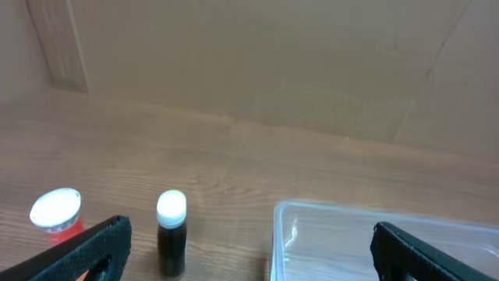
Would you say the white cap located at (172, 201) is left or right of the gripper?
left
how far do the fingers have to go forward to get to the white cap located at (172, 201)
14.0 cm
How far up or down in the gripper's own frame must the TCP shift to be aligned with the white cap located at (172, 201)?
10.2 cm down
